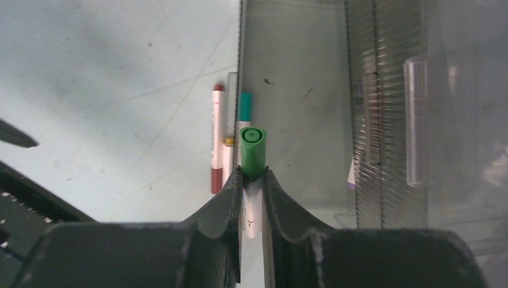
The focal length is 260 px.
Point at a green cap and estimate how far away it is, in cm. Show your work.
Position in the image: (245, 99)
Opposite edges: (245, 92), (245, 121)
Span in pixels = 121 - 92 = 29 px
Physical span: about 3.1 cm
Distance = focal length * physical span / span in pixels = 260 * 3.1 / 29 = 27.8 cm
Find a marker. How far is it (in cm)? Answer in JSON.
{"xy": [217, 95], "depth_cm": 28.1}
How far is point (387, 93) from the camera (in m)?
0.171
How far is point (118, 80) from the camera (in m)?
0.283
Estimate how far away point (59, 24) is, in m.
0.272
